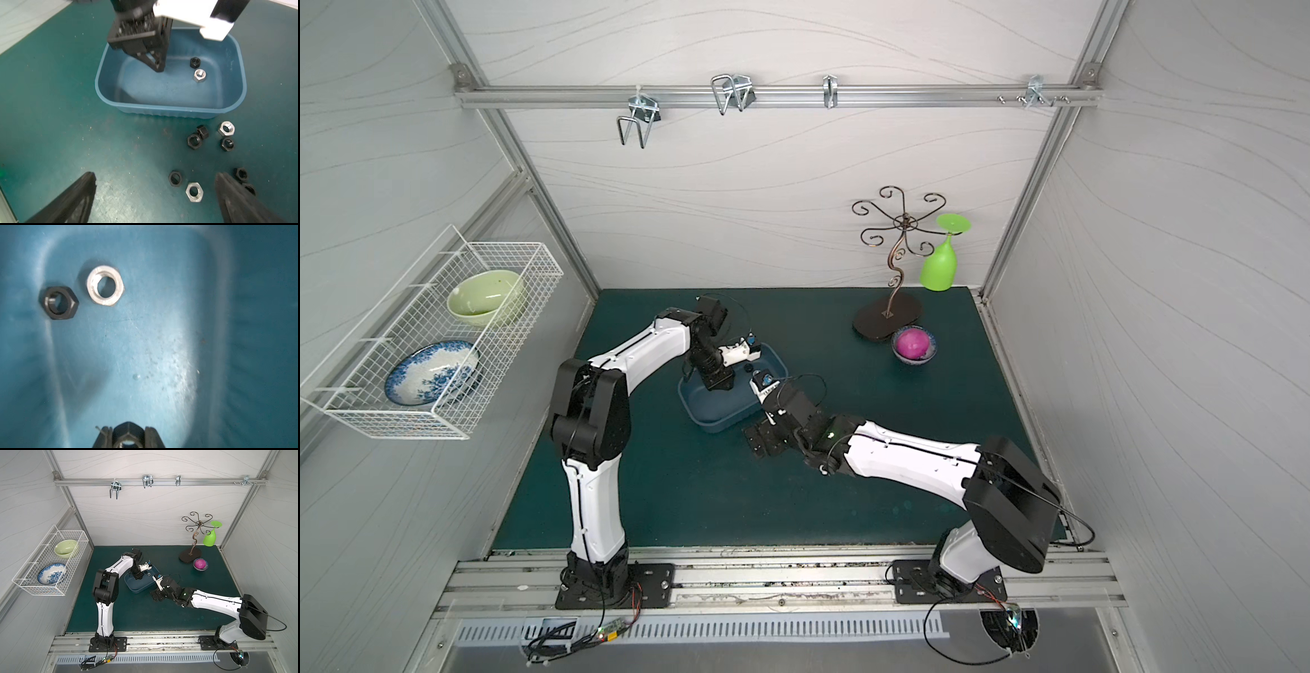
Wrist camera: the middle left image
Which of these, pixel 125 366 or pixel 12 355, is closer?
pixel 12 355

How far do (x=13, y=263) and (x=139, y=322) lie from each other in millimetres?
86

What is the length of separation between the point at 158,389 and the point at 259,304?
87mm

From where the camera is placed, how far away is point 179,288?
0.123m

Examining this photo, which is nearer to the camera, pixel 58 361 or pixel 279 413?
pixel 279 413

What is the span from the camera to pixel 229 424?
0.453 ft

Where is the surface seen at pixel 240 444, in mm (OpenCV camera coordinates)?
(68, 77, 129)

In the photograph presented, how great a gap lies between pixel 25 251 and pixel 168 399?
145mm

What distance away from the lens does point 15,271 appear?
9.1 cm

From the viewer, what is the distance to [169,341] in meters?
0.130

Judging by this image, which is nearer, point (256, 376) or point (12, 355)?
point (12, 355)

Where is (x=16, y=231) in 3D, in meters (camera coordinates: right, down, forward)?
(-0.075, -0.056, 0.086)

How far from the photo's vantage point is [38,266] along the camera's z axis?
10.5cm

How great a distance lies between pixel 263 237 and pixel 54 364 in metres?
0.153

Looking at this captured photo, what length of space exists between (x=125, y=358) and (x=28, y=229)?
0.327ft

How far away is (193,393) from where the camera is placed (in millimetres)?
141

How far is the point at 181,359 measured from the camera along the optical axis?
13.4 cm

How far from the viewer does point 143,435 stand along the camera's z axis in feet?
0.289

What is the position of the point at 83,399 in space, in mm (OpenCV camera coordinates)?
(-54, 49, 128)

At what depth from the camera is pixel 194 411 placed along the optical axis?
14.4 cm

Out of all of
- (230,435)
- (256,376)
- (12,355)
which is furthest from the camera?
(230,435)

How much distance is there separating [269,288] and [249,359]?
1.65 inches

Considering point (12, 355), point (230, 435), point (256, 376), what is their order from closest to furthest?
point (12, 355) → point (256, 376) → point (230, 435)
